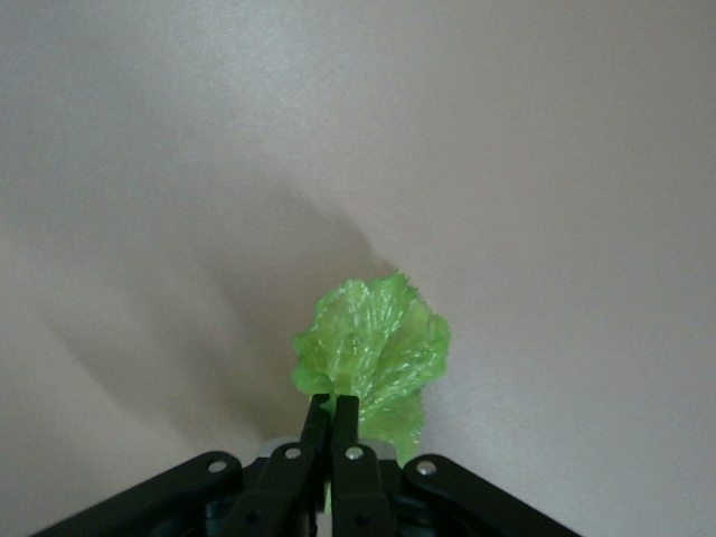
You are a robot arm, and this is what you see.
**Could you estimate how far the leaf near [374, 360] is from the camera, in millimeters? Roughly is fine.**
172 millimetres

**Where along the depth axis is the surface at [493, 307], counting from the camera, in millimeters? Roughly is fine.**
227 millimetres

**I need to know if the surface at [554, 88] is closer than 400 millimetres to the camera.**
yes

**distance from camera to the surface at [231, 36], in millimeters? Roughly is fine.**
185 millimetres

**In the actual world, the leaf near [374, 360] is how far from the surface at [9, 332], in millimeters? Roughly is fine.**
164 millimetres

